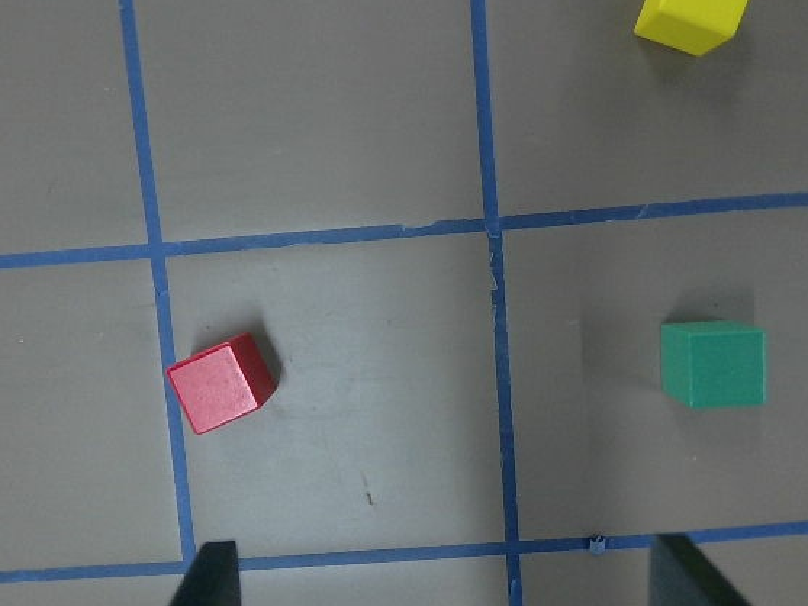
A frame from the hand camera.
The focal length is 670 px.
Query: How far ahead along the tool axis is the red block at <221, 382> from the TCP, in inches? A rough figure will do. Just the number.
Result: 11
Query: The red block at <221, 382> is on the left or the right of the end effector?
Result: left
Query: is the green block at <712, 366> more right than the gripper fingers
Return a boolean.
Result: true
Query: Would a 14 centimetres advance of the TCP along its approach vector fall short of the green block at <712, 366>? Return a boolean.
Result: true
